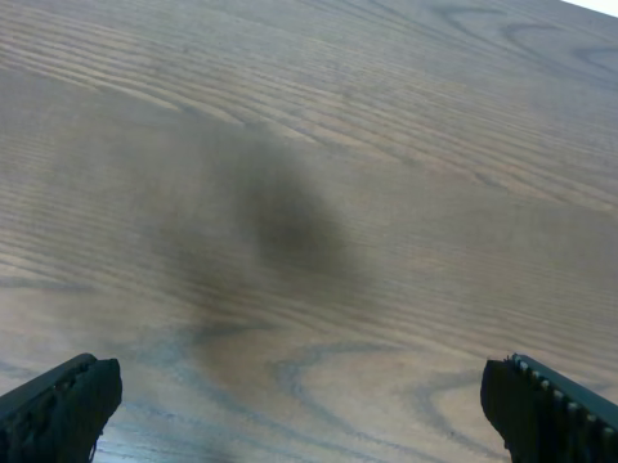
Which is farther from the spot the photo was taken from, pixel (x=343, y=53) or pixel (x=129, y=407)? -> pixel (x=343, y=53)
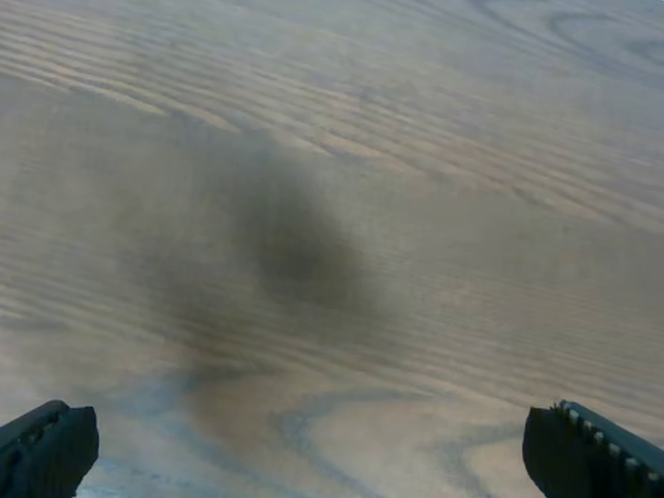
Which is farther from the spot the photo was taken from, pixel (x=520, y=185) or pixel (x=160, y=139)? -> pixel (x=520, y=185)
